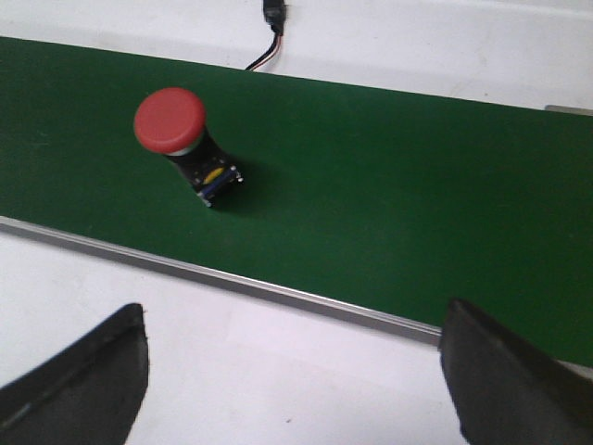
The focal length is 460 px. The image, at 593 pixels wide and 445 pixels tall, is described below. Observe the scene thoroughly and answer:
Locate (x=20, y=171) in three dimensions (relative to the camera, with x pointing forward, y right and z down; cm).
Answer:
(33.0, -19.5, -2.9)

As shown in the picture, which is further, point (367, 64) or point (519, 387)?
point (367, 64)

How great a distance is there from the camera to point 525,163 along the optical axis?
0.276 metres

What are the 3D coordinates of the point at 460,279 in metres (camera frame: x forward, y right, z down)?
(0.257, 0.094, 0.038)

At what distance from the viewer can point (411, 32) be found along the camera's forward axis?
0.409m

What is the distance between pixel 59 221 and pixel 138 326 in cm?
24.4

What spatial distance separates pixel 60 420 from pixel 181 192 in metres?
0.240

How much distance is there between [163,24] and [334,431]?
1.302ft

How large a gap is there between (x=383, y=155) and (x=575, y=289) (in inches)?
5.12

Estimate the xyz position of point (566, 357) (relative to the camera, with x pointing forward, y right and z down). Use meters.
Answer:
(0.235, 0.139, 0.074)

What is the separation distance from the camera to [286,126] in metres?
0.310

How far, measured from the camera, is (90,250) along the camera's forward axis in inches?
13.57

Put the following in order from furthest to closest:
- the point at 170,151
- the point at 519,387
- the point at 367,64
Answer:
the point at 367,64, the point at 170,151, the point at 519,387

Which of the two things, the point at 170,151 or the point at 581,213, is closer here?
the point at 170,151

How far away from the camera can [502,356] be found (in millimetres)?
84

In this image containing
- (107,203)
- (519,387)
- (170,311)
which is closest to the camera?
(519,387)

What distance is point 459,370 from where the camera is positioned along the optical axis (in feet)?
0.326

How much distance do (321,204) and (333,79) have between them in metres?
0.162

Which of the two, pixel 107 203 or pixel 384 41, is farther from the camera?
pixel 384 41

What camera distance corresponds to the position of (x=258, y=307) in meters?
0.337

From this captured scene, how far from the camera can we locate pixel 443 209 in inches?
10.75

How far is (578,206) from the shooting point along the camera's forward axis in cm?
26.2

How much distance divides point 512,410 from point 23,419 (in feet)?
0.254
